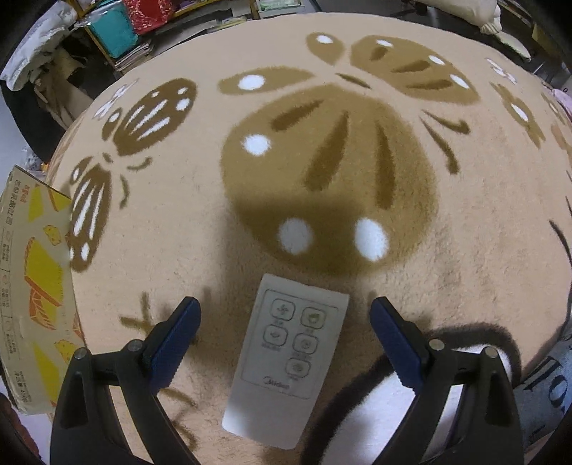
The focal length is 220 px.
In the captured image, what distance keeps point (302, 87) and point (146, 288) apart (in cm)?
21.2

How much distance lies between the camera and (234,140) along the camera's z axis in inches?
6.20

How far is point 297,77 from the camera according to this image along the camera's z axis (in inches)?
6.71

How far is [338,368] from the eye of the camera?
109 millimetres

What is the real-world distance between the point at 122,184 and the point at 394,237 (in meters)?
0.238

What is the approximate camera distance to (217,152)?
157 millimetres

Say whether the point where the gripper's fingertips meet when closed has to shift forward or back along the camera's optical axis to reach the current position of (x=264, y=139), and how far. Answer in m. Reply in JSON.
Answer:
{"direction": "forward", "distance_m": 0.024}

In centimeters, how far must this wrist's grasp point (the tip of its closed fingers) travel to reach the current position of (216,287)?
4.5

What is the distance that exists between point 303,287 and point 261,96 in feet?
0.540

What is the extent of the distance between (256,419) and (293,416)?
2.3 centimetres

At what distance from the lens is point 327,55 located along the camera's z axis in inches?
6.98

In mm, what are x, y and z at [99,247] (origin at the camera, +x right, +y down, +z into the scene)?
(-178, 9, 154)

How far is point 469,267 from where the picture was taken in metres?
0.110

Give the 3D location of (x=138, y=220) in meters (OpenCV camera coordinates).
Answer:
(-0.122, -0.014, 0.154)

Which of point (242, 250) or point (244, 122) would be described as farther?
point (244, 122)

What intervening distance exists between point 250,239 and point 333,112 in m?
0.118

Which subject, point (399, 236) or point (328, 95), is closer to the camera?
point (399, 236)

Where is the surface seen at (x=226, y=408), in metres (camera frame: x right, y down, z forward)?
(-0.038, 0.107, 0.104)

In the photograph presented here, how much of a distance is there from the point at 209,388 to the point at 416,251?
6.28 inches

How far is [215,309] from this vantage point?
0.417ft

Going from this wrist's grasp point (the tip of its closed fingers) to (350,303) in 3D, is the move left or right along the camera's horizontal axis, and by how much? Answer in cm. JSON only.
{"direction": "right", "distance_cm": 3.6}

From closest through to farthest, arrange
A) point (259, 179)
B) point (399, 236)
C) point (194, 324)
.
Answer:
1. point (194, 324)
2. point (399, 236)
3. point (259, 179)

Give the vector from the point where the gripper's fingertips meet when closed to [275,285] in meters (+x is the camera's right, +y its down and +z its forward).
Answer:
(-0.007, -0.011, -0.013)

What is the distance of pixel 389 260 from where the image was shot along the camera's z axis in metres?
0.122

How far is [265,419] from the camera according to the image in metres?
0.100

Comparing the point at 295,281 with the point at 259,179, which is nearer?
the point at 295,281

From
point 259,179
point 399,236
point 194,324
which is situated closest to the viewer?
point 194,324
